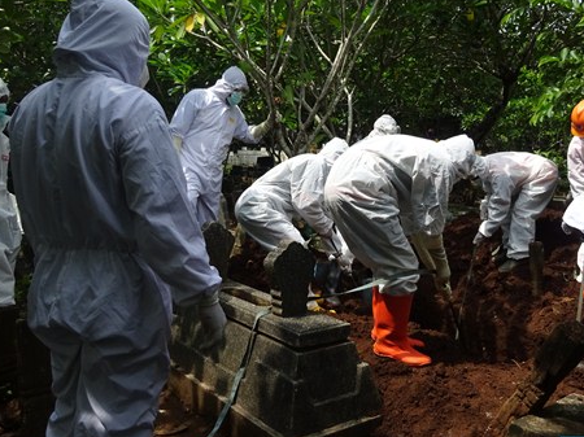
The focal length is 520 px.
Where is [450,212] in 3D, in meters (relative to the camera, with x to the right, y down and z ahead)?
(2.39, -0.10, 7.64)

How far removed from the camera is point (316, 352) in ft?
8.76

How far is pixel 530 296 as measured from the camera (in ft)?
16.1

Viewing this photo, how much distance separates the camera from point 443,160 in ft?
12.5

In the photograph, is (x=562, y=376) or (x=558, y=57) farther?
(x=558, y=57)

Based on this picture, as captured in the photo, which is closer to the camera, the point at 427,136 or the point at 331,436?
the point at 331,436

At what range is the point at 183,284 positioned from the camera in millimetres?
1862

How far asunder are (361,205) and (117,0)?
223cm

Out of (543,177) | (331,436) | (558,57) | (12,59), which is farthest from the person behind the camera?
(12,59)

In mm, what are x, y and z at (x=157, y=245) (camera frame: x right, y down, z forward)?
(-452, 91, 1815)

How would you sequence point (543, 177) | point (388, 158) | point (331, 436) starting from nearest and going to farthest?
point (331, 436) < point (388, 158) < point (543, 177)

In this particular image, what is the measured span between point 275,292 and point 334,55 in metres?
5.16

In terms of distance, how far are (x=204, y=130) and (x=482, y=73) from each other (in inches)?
204

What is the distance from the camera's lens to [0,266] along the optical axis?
3946mm

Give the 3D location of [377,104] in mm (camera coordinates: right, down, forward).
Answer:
(1387, -1859, 8306)

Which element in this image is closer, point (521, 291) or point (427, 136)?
point (521, 291)

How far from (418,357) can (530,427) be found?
184 cm

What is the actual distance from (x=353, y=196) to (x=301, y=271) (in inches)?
43.1

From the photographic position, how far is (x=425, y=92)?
9343mm

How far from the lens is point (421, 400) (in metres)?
3.11

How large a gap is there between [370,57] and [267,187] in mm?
3622

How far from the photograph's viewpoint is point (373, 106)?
819 cm

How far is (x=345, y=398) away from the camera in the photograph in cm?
277
